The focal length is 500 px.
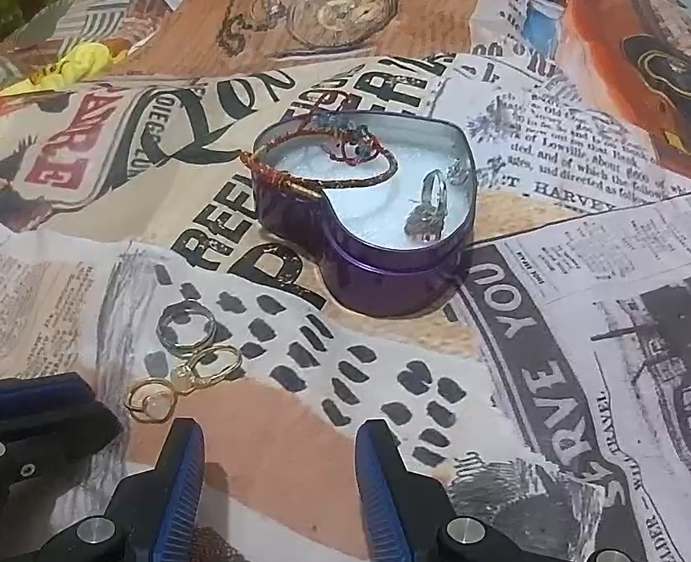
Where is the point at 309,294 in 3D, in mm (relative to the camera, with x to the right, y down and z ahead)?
(-14, 5, 202)

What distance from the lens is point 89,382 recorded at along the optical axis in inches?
6.23

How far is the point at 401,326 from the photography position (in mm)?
196

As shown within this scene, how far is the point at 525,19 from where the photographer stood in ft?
1.71

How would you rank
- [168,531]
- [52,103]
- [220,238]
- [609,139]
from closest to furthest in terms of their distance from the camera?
[168,531] → [220,238] → [609,139] → [52,103]

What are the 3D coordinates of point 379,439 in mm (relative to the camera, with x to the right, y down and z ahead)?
(8, 35, 111)

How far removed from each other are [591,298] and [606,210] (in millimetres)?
72

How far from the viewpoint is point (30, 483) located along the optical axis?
0.13m

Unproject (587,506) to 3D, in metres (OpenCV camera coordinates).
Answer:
(0.077, 0.067, 0.132)

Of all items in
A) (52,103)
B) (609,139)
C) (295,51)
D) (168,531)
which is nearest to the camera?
(168,531)

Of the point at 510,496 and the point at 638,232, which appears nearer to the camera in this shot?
the point at 510,496

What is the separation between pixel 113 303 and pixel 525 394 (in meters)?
0.16

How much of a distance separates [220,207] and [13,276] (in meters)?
0.11

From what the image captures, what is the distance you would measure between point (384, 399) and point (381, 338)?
0.03 meters

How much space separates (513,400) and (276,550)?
9.8 centimetres

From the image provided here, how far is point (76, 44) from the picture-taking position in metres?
0.84

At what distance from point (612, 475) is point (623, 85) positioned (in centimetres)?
52.4

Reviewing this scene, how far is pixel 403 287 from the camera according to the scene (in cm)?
19.1

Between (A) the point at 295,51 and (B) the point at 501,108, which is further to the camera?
(A) the point at 295,51

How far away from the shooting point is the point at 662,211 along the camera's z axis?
24.8 centimetres

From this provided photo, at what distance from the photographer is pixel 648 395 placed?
171mm

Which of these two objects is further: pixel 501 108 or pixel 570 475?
pixel 501 108

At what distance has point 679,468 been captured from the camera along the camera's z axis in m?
0.15
